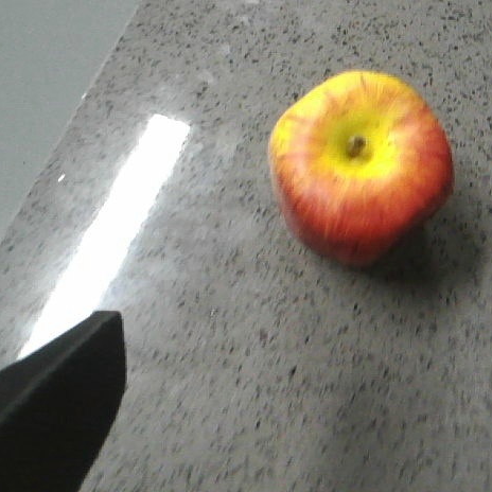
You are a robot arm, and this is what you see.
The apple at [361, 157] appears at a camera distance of 18.1cm.
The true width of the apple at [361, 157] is 6.4cm.
